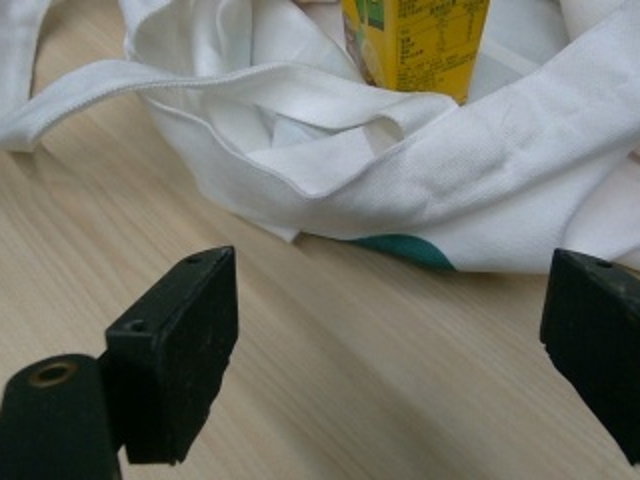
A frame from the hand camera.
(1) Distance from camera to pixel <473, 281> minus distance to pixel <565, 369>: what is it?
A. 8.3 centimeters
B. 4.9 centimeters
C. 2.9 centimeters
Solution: A.
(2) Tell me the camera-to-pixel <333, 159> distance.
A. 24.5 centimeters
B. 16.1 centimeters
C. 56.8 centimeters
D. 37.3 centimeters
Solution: B.
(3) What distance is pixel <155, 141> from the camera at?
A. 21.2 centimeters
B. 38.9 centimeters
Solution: A.
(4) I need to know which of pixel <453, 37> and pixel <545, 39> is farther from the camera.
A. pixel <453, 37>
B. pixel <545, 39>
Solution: B.
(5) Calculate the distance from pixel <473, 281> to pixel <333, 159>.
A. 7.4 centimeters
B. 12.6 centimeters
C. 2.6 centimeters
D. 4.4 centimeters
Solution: A.
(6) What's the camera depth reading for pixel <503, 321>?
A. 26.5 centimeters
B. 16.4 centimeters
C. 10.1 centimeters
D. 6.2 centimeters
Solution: B.
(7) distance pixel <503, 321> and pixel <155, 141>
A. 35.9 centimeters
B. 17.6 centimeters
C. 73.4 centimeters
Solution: B.
